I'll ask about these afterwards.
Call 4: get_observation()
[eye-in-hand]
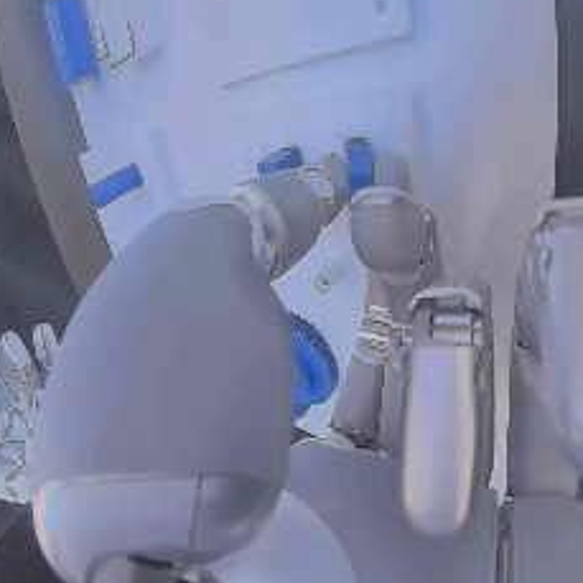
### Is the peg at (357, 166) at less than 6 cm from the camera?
no

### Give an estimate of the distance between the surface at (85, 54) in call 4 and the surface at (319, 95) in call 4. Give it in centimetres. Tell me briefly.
~22.5 cm

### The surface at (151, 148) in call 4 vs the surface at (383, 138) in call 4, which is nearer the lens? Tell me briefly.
Looks like the surface at (383, 138) in call 4.

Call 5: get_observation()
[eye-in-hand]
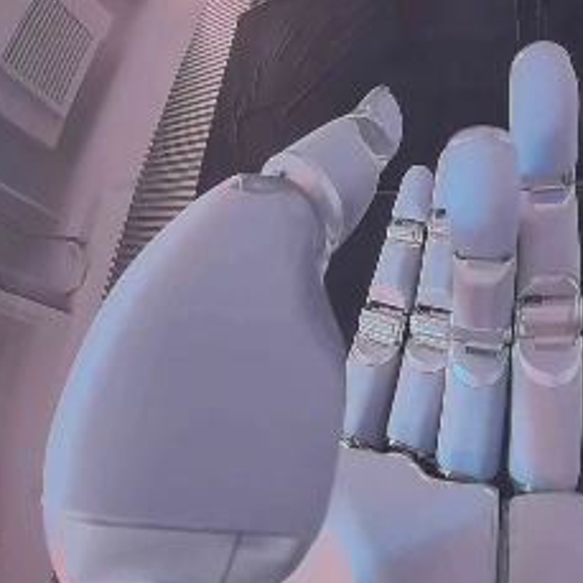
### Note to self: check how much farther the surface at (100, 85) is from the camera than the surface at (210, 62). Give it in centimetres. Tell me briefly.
About 33.0 cm.

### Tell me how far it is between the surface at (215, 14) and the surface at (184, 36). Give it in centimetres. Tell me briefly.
Somewhere around 19.3 cm.

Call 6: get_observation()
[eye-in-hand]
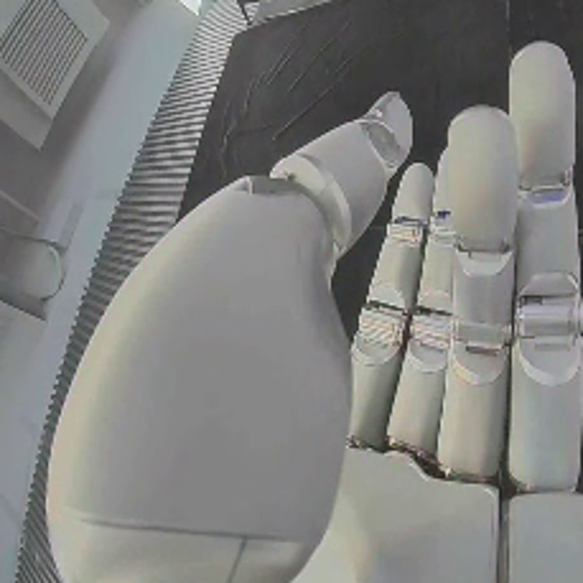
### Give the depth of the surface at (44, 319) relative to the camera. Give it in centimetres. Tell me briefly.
Approximately 129.9 cm.

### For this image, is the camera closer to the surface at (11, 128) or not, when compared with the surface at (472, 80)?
no

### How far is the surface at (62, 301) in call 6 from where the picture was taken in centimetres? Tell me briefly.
Looks like 127.9 cm.

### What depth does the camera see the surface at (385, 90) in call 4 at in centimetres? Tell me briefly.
Looks like 12.0 cm.

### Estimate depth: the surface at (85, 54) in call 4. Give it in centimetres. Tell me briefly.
It's roughly 23.2 cm from the lens.

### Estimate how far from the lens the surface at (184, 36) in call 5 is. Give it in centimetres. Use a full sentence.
The camera is 153.9 cm from the surface at (184, 36) in call 5.

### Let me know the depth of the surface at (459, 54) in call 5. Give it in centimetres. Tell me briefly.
74.8 cm.

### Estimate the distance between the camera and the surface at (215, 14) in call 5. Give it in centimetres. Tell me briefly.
Its depth is about 146.8 cm.

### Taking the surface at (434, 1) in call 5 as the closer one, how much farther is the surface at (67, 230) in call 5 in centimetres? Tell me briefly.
Around 74.1 cm deeper.

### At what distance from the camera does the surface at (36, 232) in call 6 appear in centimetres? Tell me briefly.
Roughly 152.2 cm.

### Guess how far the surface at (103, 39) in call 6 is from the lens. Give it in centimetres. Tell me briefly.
Around 164.6 cm.

